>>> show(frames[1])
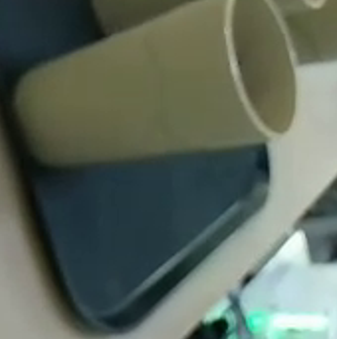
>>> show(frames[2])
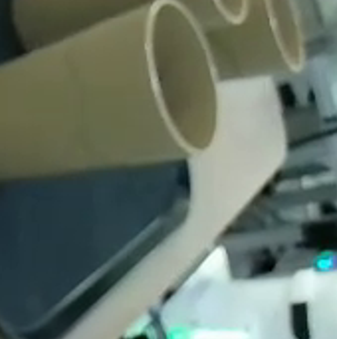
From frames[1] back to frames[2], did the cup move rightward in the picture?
no
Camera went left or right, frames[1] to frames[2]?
right
